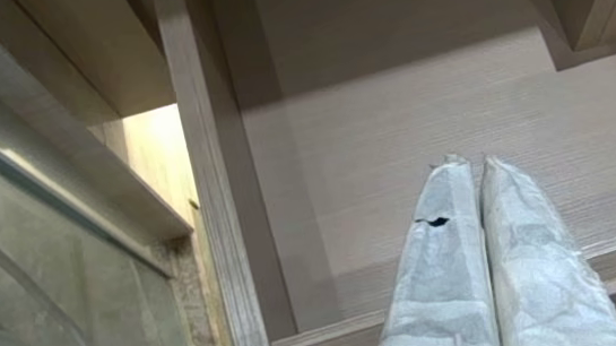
What depth does the camera see the spot at x=202, y=276 at (centimeters)? Round it. Leave out the unit.
=> 77
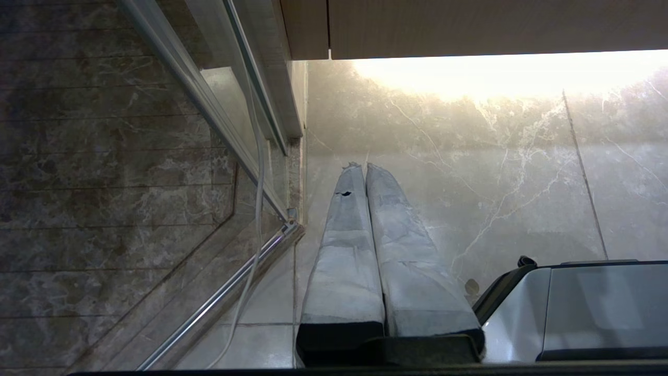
What depth does the camera see the spot at x=267, y=280 at (centimeters)? Round it. Leave out the unit.
=> 63
